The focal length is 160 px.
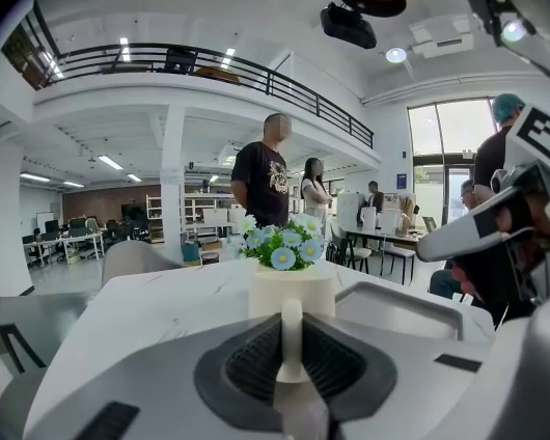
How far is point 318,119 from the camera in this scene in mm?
2885

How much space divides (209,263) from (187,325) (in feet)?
6.146

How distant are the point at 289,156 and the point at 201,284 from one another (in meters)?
4.752

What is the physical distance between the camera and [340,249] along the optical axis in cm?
164.7

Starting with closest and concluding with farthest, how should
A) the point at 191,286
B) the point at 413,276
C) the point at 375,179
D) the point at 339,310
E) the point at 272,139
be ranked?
1. the point at 339,310
2. the point at 191,286
3. the point at 272,139
4. the point at 413,276
5. the point at 375,179

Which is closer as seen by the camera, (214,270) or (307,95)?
(214,270)

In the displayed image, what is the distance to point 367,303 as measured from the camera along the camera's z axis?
24.7 cm

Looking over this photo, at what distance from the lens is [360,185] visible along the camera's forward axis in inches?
196.93

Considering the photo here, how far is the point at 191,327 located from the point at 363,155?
16.212ft

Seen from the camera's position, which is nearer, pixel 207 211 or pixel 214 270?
pixel 214 270

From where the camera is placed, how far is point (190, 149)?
12.436 feet

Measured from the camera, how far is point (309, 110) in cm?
309.6

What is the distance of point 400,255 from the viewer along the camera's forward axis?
1645mm

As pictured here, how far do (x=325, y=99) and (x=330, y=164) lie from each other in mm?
2404

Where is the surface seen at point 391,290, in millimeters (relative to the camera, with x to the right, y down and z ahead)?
(236, 138, 250)

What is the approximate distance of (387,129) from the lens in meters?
4.148

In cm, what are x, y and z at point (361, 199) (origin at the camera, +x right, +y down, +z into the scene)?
(286.5, -72.7, 480.8)

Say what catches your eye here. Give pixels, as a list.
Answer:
- handle [290,338]
- cup [290,293]
